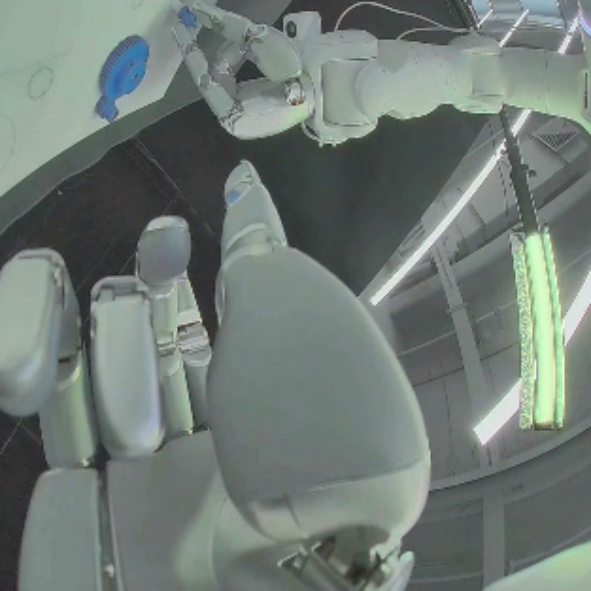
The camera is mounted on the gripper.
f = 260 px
Report the depth value at the spot at <405, 284>. (Unit: centimeters) The spot at <405, 284> sits about 298.7 centimetres away.
is the camera less than 9 centimetres away from the spot at <185, 0> No.
In this picture, how far from the camera is the spot at <104, 87>? (Unit: centimeters) 16.4 centimetres from the camera.
The spot at <61, 51> is how far from the camera? (Unit: centimeters) Roughly 9.7 centimetres from the viewpoint.
Let me know the depth of the spot at <33, 182>. (Unit: centimeters) About 15.8 centimetres from the camera.
Which is nearer in depth, the spot at <450, 378> or the spot at <29, 97>? It looks like the spot at <29, 97> is nearer.
How far does the spot at <33, 182> sit from the spot at <450, 378>? (Unit: centimeters) About 284.5 centimetres, straight-line.
